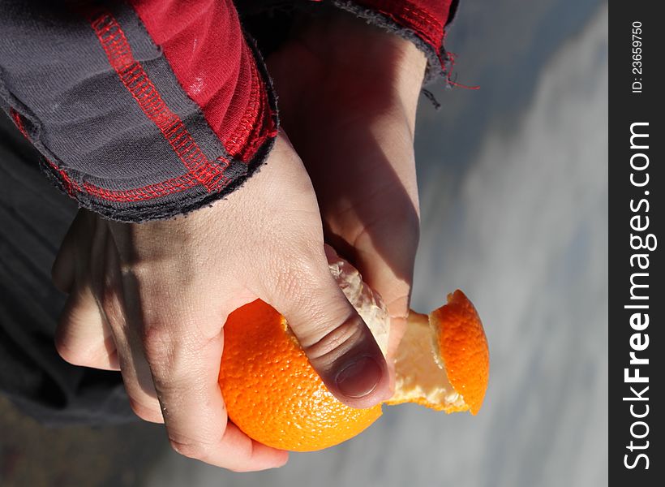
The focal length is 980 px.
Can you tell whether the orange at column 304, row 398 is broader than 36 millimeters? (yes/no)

yes

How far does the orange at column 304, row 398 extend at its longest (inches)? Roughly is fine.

I'd say 4 inches.

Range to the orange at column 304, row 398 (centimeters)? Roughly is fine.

Estimated at 36 centimeters.

